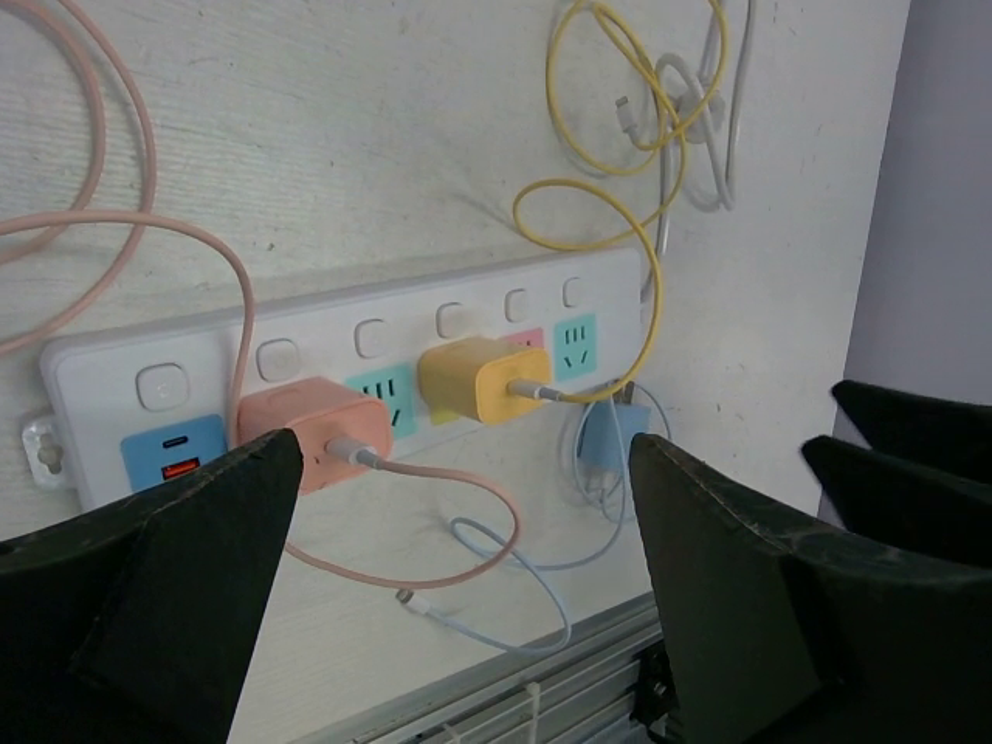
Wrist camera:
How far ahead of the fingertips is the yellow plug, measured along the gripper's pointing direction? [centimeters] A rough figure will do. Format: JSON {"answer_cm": 8}
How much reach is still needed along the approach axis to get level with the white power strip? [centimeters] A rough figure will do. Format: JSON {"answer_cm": 4}
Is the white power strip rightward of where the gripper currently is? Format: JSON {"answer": false}
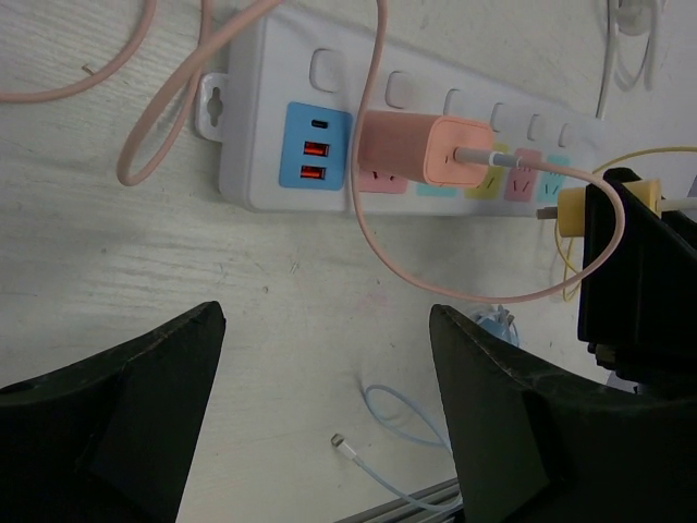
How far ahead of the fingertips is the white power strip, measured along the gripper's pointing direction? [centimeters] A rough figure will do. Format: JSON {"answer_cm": 8}
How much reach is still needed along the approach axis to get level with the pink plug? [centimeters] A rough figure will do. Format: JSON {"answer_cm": 6}
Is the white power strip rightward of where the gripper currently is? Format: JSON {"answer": false}
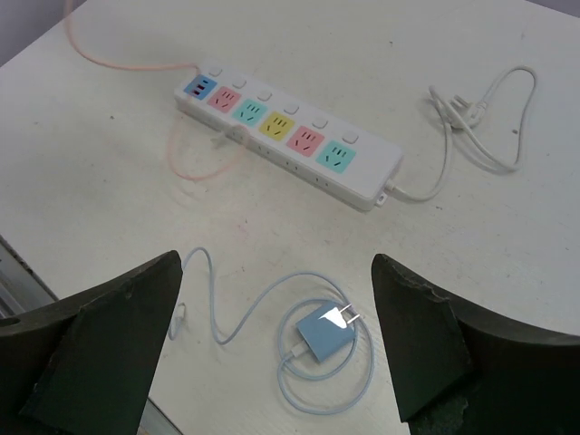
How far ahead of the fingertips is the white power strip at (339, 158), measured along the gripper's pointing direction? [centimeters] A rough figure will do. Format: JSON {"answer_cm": 23}
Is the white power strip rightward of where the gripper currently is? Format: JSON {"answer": true}
